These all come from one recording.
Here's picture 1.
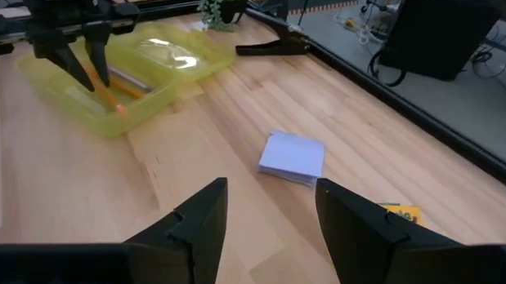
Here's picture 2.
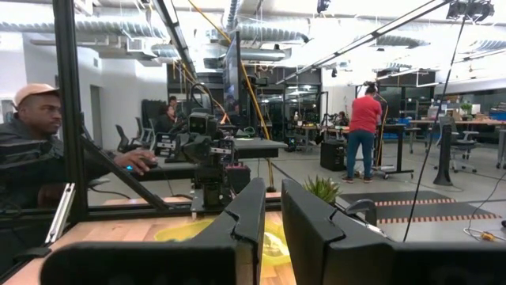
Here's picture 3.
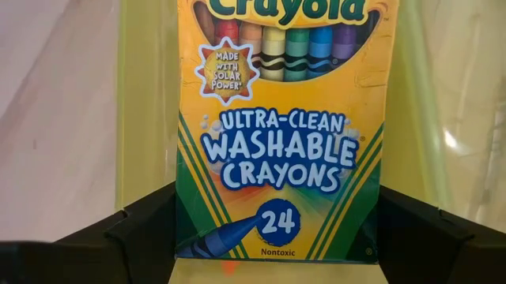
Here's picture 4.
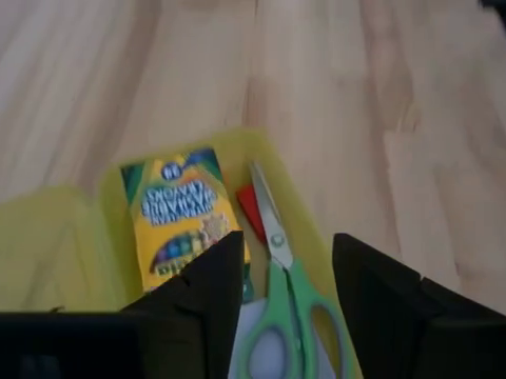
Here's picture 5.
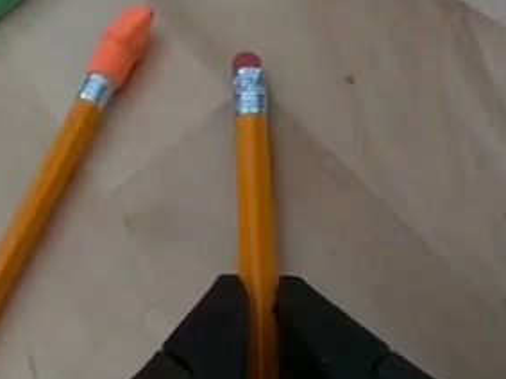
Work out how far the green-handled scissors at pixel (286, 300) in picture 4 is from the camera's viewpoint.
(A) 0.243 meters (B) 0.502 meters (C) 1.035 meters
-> A
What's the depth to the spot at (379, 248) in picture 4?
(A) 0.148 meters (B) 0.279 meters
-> B
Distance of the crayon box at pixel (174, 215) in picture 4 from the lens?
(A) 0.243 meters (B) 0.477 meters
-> A
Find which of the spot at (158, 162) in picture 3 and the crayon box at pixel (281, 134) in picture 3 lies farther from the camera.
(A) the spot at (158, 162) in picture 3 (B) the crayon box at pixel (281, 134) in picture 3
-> A
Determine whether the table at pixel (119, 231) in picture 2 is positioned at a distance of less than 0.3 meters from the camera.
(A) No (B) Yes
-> A
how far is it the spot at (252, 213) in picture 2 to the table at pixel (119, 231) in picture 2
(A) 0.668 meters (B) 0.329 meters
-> A
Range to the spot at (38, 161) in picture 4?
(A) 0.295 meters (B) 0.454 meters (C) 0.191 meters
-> A
